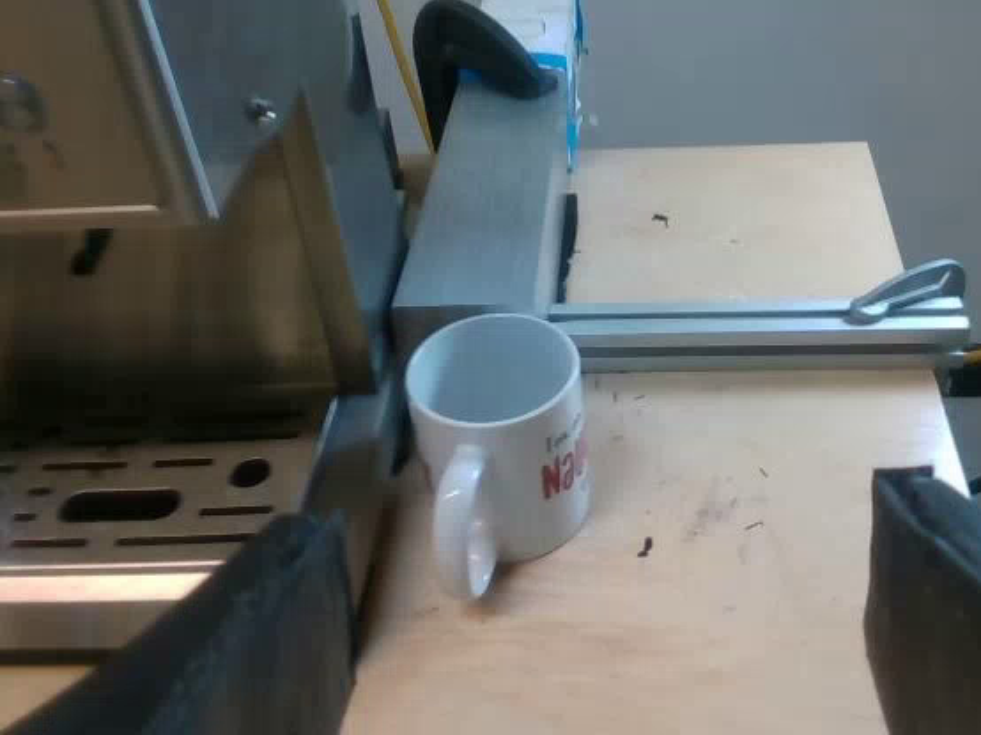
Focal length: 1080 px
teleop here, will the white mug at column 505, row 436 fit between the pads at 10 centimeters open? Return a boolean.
true

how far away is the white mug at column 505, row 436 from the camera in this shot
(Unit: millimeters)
Roughly 480 millimeters from the viewpoint.

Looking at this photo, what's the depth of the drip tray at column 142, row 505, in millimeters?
Roughly 510 millimeters from the viewpoint.

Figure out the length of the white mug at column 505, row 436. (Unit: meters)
Probably 0.122 meters.

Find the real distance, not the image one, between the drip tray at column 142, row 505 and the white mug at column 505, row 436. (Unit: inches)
They're about 7.0 inches apart.

